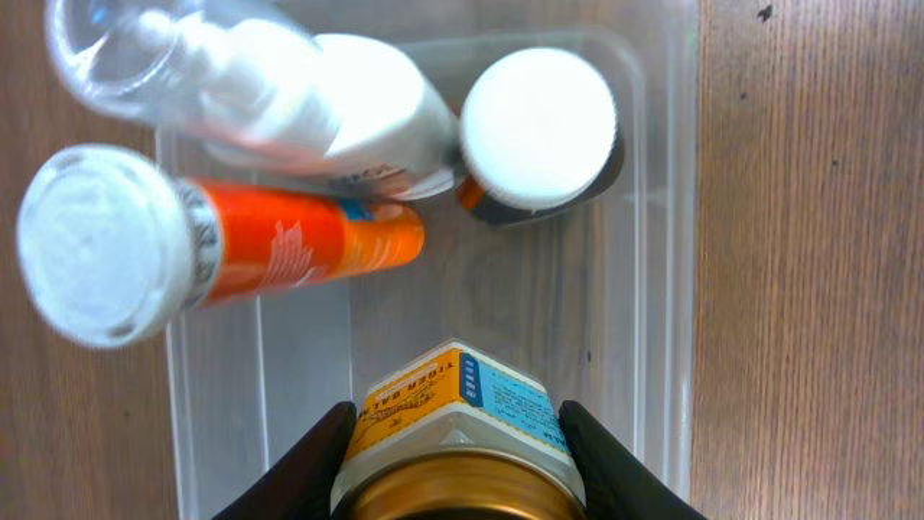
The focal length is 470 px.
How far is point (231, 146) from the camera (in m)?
0.10
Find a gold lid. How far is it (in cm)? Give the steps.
Location: (451, 484)
Endpoints: (365, 485), (560, 485)
Span in the image = 560 - 365 = 195 px
Physical span ~ 2.8 cm
Distance from the camera = focal length * physical span / span in the image = 470 * 2.8 / 195 = 6.7 cm
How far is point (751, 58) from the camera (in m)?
0.18
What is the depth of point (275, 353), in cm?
23.6
